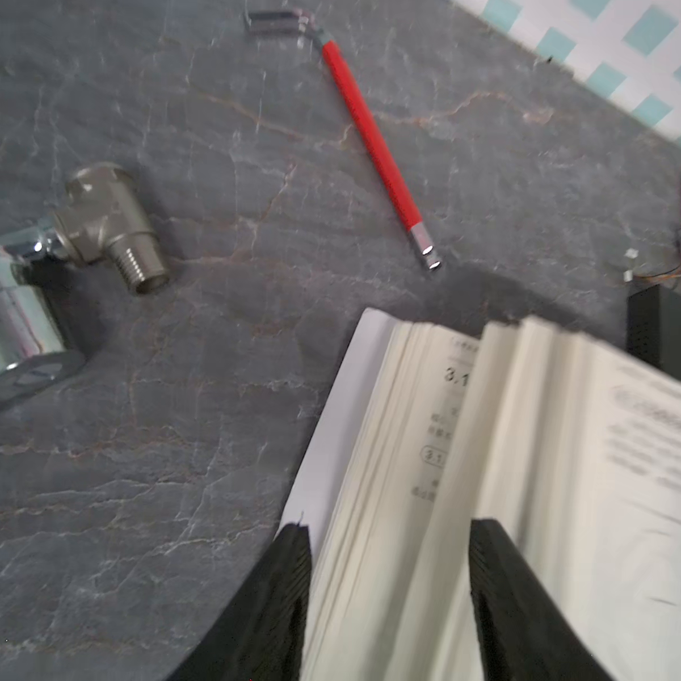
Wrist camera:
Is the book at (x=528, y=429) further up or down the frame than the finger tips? up
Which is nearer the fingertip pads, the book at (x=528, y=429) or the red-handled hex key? the book
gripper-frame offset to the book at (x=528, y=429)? right: 6.2 cm, down: 2.2 cm, forward: 6.7 cm
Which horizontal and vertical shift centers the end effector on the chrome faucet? left: 13.1 cm, up: 1.8 cm
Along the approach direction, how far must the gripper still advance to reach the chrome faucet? 5.8 cm
